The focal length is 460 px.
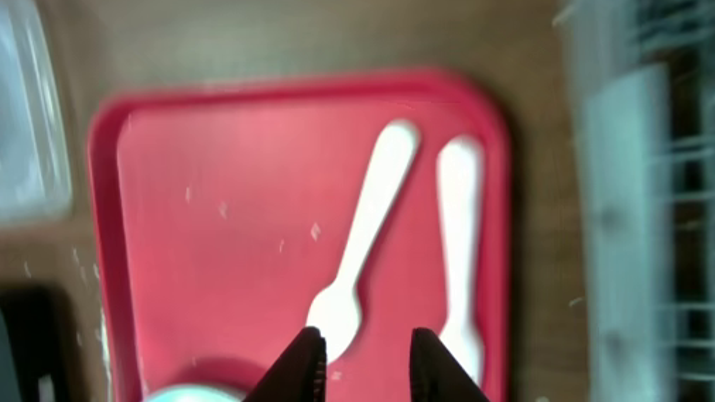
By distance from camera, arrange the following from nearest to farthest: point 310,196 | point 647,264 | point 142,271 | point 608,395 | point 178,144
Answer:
point 647,264
point 608,395
point 310,196
point 178,144
point 142,271

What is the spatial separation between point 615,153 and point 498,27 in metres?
0.089

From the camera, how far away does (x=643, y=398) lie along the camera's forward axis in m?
0.219

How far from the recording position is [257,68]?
0.298m

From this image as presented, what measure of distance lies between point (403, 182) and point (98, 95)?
25.4 centimetres

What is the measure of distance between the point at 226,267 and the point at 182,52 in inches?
6.09

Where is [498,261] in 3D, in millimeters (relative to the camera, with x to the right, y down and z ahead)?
(78, 33, 254)

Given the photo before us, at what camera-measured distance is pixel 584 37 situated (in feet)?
0.735

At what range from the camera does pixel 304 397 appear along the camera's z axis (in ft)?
0.245

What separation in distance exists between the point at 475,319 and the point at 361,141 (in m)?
0.124

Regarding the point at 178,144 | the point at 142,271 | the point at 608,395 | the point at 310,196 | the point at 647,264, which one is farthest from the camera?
the point at 142,271

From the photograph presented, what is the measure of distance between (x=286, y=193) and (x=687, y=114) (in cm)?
22.4

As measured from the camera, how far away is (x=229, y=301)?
0.334 meters

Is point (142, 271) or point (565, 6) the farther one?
point (142, 271)

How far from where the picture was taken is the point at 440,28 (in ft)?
0.823

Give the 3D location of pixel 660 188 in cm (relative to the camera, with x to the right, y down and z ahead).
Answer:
(14.4, -0.6, 21.3)

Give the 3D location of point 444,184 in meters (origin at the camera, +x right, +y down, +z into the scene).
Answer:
(0.049, -0.010, 0.256)

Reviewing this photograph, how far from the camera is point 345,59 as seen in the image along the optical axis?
0.901 feet

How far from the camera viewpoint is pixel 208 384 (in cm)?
35.4

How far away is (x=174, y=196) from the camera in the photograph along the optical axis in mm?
337

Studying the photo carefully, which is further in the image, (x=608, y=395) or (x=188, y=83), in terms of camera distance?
(x=188, y=83)

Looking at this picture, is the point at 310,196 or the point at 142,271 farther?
the point at 142,271

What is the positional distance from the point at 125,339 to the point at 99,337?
0.040 metres
